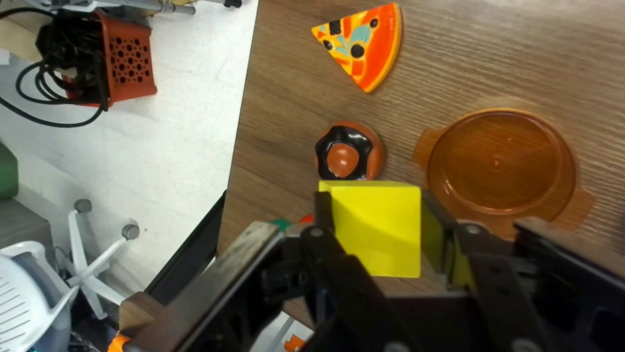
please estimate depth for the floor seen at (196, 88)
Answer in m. about 1.271 metres
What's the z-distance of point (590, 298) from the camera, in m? about 0.099 metres
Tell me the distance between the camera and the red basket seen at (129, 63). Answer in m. about 1.223 metres
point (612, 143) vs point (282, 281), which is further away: point (612, 143)
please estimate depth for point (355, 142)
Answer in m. about 0.281 metres
